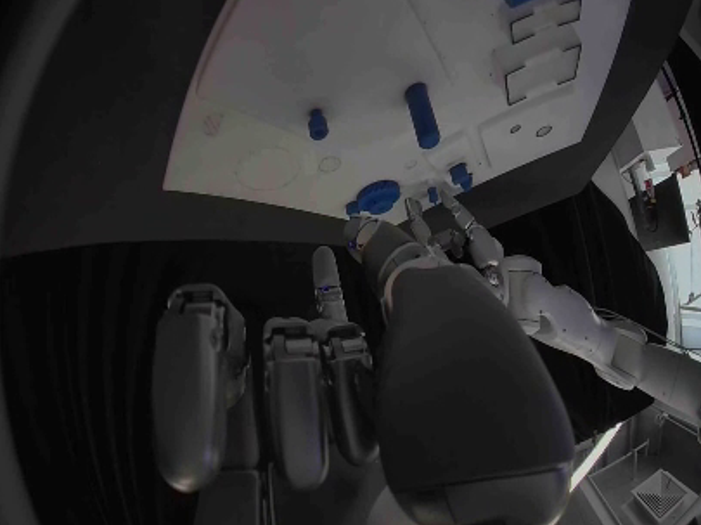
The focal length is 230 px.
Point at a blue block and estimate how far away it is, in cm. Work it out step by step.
Location: (418, 97)
Opposite edges: (414, 85), (431, 147)
Size in pixels = √((431 - 414)² + (147 - 85)²) = 64 px
True size ≈ 4.0 cm
Depth = focal length · true size / size in pixels = 230 · 4.0 / 64 = 14.4 cm
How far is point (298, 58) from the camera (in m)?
0.10
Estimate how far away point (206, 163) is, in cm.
14.9
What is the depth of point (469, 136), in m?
0.23
